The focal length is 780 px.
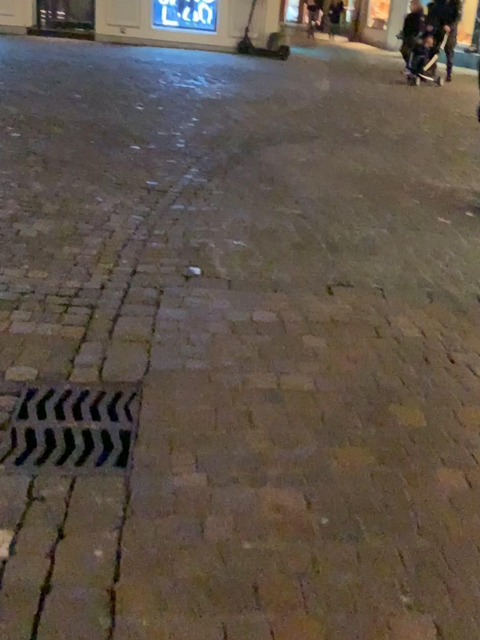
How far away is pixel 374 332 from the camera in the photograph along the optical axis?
323 cm

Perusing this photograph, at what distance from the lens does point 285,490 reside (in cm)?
221

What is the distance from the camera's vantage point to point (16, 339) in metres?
2.99

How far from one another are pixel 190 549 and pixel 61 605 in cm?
33

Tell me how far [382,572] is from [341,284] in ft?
6.48

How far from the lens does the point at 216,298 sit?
3455 millimetres

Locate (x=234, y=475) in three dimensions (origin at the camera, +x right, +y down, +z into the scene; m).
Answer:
(-0.01, 0.44, 2.27)

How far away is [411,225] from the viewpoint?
475cm

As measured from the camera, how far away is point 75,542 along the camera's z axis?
6.52ft

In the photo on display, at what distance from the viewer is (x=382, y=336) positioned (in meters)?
3.20

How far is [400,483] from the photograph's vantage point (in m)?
2.25

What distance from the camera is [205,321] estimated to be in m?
3.24

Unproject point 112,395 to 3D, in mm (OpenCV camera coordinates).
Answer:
(-428, 251, 2684)

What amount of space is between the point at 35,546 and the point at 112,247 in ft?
7.31

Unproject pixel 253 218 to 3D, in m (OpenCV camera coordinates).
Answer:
(0.08, -0.61, 4.62)

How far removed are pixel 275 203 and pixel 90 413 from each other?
2.68 meters
